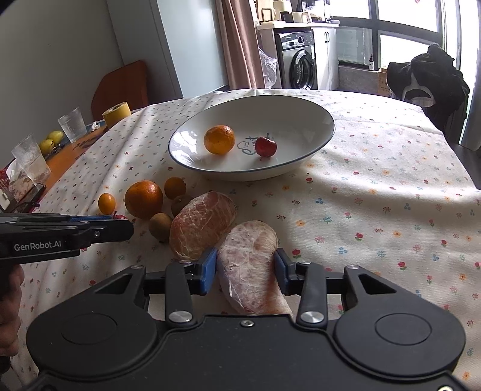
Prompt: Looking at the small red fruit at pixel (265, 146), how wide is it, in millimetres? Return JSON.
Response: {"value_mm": 26}

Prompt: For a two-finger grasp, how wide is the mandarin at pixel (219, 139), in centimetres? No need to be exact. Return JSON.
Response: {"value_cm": 4}

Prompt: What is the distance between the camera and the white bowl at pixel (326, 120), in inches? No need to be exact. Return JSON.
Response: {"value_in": 10}

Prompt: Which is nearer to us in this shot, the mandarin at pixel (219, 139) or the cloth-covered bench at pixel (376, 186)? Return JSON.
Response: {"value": "cloth-covered bench"}

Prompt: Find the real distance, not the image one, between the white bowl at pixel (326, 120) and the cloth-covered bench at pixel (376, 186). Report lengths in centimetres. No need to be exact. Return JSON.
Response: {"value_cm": 11}

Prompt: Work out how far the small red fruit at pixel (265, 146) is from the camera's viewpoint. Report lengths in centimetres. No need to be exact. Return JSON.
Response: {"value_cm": 25}

